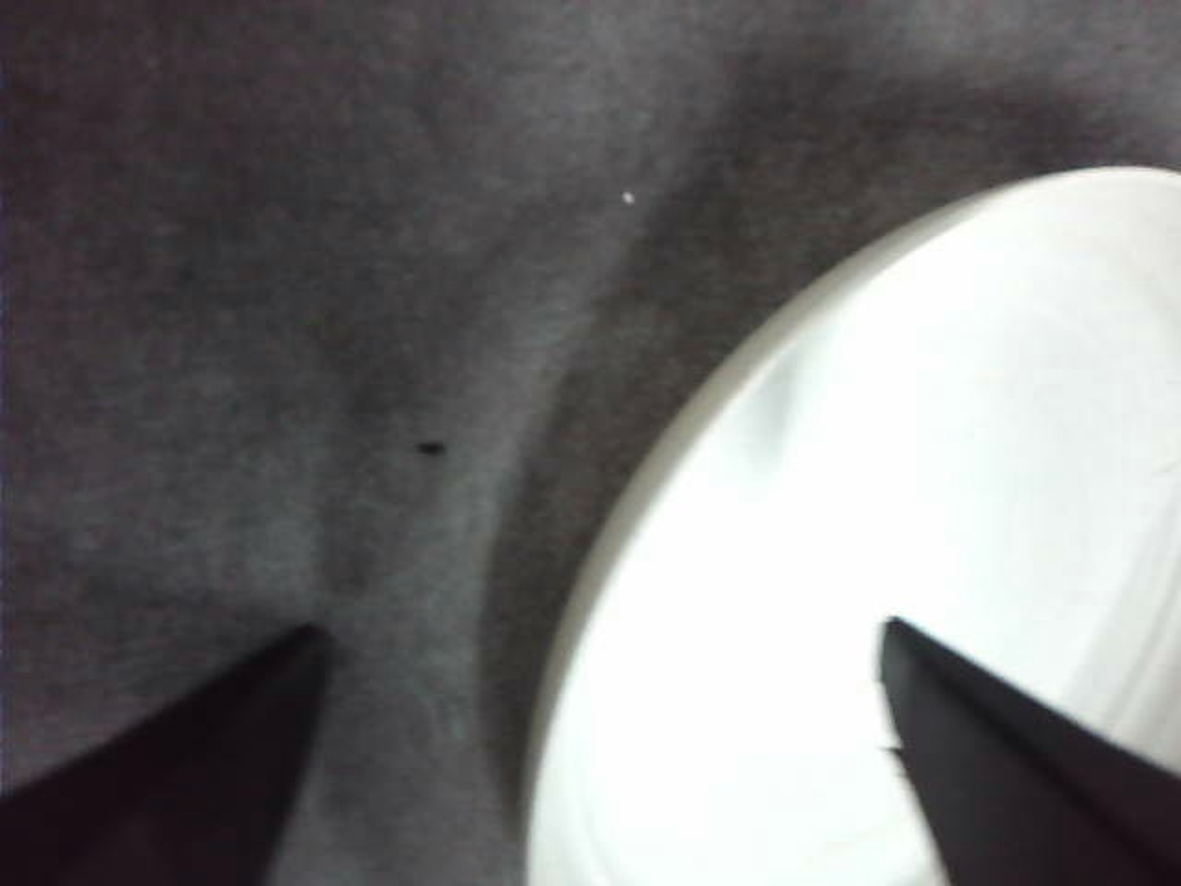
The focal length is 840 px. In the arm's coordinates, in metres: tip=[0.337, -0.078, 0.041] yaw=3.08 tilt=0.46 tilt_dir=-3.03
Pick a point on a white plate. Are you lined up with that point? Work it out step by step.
White plate: pixel (942, 443)
Where the gripper would land: (576, 610)
Offset right in the picture ≈ 0.078 m
Offset up in the picture ≈ 0.016 m
Picture right, in the arm's axes = (cos(yaw), sin(yaw)) = (cos(3.08), sin(3.08)) = (-0.998, 0.062)
Picture up, in the arm's axes = (-sin(yaw), cos(yaw)) = (-0.062, -0.998)
Move = offset right × picture right + offset up × picture up = 0.078 × (-0.998, 0.062) + 0.016 × (-0.062, -0.998) = (-0.079, -0.011) m
Goal = tip + move = (0.337, -0.078) + (-0.079, -0.011) = (0.258, -0.089) m
Distance to move = √((-0.079)² + (-0.011)²) = 0.080 m
Lined up (within 0.02 m)? 0.080 ≥ 0.02, so no
